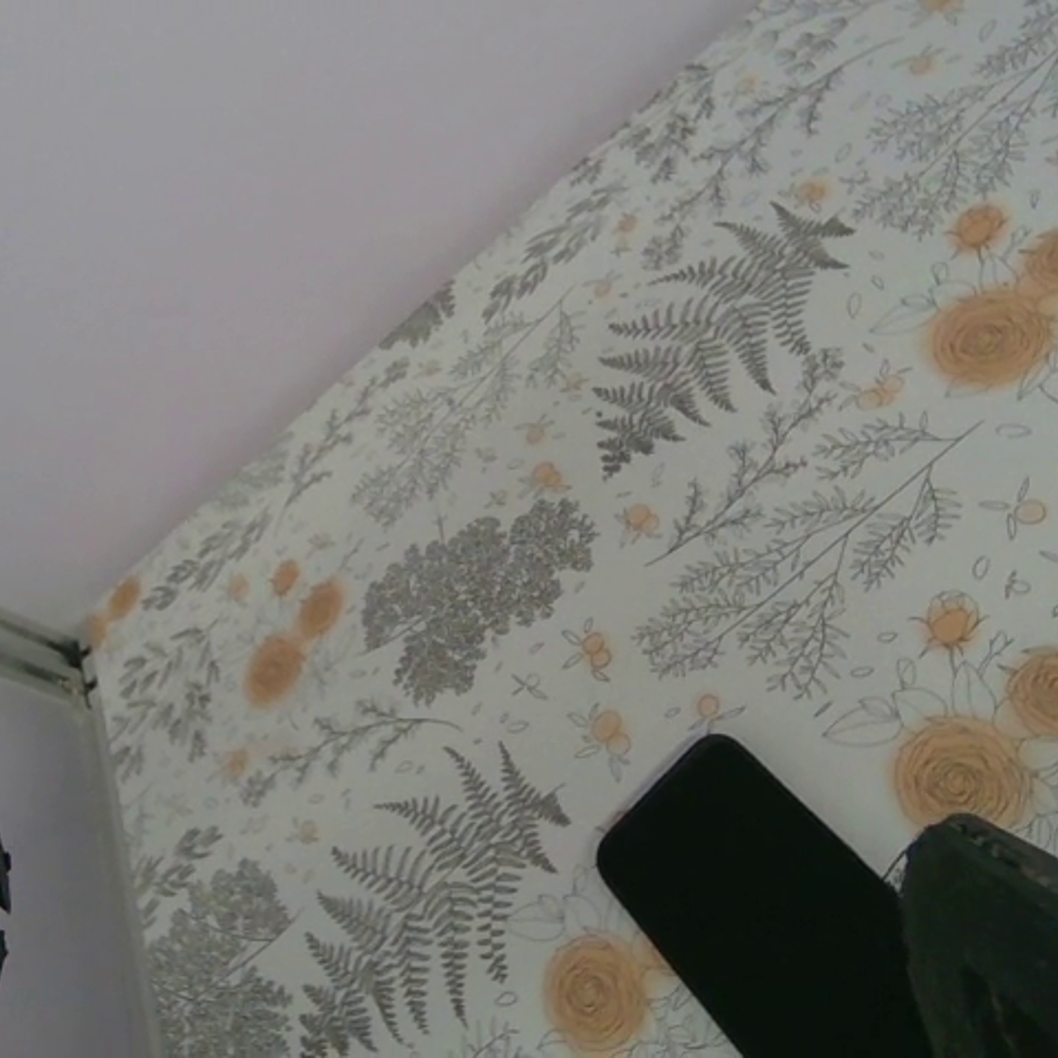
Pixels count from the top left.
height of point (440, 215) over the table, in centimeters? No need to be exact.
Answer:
3
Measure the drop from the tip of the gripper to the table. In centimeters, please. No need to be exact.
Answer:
27
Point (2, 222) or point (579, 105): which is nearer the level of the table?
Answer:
point (579, 105)
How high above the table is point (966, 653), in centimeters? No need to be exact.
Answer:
0
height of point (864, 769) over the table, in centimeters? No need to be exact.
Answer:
0
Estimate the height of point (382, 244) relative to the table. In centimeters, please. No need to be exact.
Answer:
4
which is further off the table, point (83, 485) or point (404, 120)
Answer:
point (404, 120)
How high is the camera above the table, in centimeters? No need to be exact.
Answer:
35
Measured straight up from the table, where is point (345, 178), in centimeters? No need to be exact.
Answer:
9
